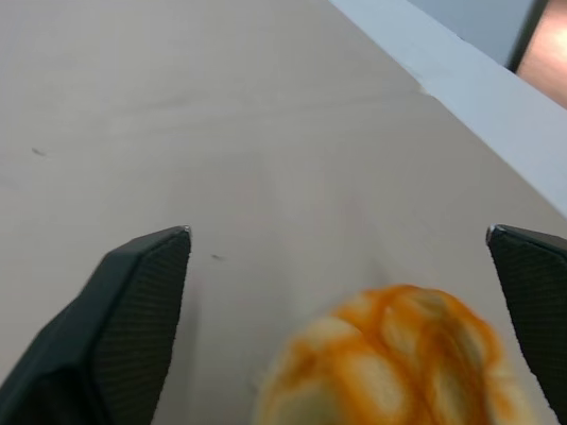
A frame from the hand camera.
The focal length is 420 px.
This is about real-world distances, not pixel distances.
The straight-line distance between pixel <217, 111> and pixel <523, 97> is 21 cm.
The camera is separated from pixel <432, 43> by 33 cm.
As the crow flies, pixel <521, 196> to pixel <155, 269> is 19 cm.
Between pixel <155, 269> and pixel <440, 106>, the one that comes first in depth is pixel <155, 269>.
